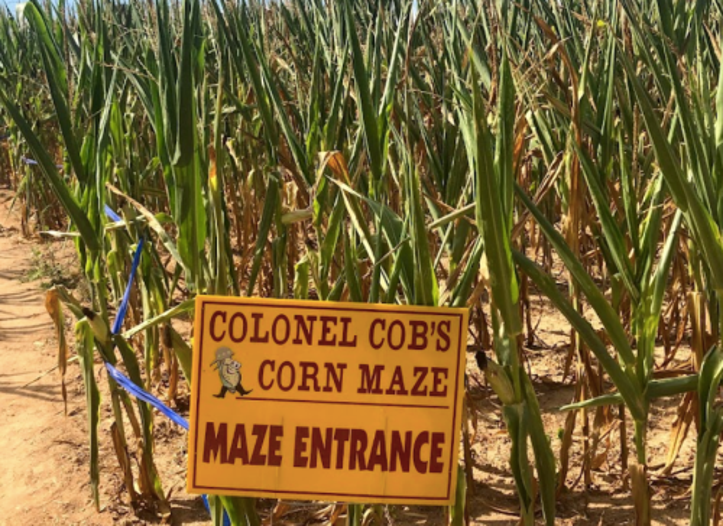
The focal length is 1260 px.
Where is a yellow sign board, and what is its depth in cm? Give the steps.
Position in the image: (327, 401)
Endpoints: (191, 395), (460, 403)
Span in the image = √((460 - 191)² + (403 - 395)²) = 269 px
Physical span ≈ 60.0 cm
Distance = focal length · physical span / span in the image = 1260 · 60.0 / 269 = 281.0 cm
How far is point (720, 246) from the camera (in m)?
2.53
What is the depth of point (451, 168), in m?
3.63
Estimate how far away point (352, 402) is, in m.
2.80
